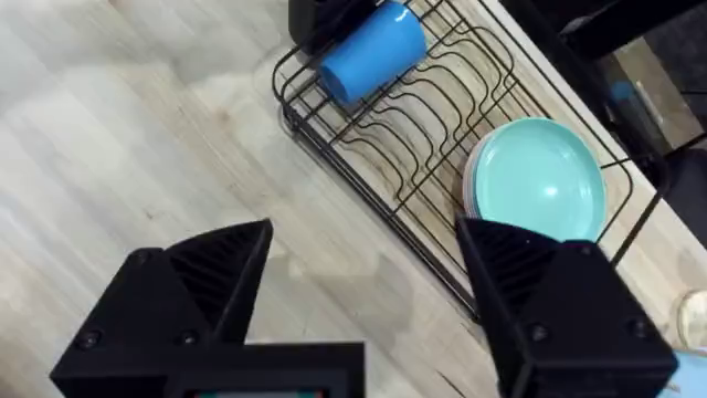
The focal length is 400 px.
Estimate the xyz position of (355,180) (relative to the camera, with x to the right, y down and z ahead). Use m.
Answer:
(-0.004, -0.015, 0.472)

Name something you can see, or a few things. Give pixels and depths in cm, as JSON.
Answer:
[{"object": "rack", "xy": [420, 166], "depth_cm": 49.8}, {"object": "blue cup", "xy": [370, 50], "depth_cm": 41.5}, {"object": "teal plate", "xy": [535, 176], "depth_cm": 48.8}]

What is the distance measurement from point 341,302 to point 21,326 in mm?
303

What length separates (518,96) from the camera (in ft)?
1.774

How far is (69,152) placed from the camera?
40.3 centimetres

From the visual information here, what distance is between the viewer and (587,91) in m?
1.626

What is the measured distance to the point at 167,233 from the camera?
41.6 cm

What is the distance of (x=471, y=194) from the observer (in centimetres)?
44.8

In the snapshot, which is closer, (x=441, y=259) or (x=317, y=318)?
(x=317, y=318)

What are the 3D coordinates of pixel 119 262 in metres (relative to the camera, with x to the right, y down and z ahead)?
(-0.237, 0.069, 0.402)

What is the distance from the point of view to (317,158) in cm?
46.8

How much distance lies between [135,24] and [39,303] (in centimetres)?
29.8

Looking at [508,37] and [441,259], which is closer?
[441,259]

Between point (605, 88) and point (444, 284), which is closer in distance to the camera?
point (444, 284)

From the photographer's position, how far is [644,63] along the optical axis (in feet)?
5.307

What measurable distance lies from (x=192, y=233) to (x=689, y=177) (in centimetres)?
133.2

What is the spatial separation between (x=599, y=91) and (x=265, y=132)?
1605 mm

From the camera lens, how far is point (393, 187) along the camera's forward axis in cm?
48.7
